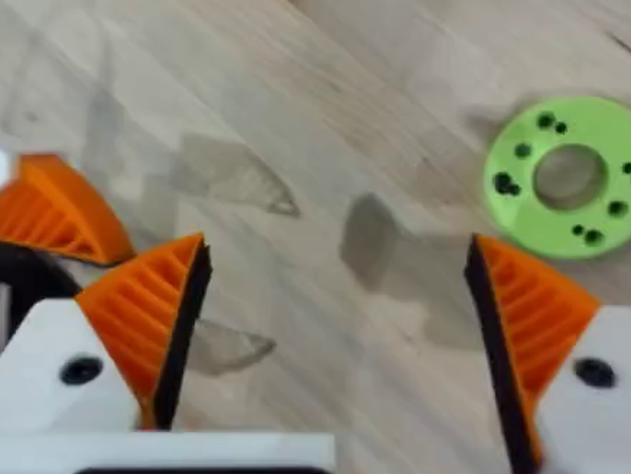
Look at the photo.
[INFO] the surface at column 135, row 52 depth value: 40.5 cm
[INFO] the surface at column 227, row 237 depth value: 39.5 cm
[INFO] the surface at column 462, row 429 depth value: 34.8 cm
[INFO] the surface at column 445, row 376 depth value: 34.7 cm
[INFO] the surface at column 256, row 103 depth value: 37.2 cm
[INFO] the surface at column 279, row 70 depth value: 36.2 cm
